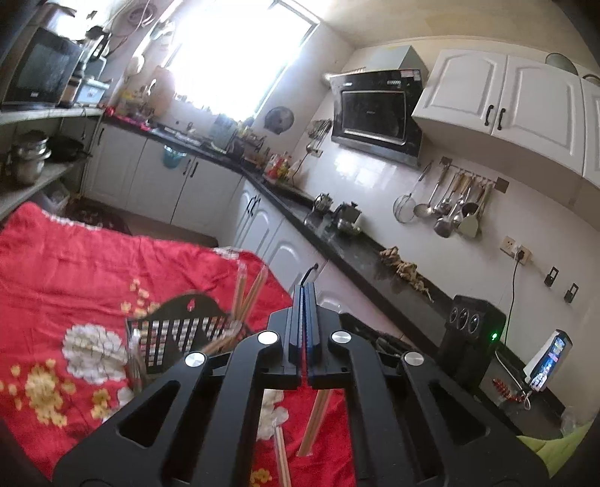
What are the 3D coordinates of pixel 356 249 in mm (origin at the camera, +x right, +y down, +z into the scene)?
(253, 49, 1002)

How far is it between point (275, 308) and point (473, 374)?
50.4 centimetres

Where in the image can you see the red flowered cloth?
(75, 270)

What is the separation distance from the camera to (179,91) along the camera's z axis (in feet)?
5.45

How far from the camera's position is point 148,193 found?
1464mm

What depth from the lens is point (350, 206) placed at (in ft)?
4.59

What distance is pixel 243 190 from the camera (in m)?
1.69

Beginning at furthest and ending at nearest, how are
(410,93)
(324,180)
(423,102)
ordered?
1. (324,180)
2. (410,93)
3. (423,102)

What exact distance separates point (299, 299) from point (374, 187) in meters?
1.48

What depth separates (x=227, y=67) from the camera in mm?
1767

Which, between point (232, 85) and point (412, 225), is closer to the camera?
point (412, 225)

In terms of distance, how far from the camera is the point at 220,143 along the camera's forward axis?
6.629 feet

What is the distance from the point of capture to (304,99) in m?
2.18

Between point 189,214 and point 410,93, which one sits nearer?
point 410,93

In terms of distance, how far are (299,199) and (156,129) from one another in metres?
1.30

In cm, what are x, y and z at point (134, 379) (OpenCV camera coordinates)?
(-20.2, 17.3, 18.8)

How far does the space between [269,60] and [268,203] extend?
179.6cm

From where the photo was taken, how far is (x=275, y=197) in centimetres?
122.6

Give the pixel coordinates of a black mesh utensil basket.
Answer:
(176, 332)
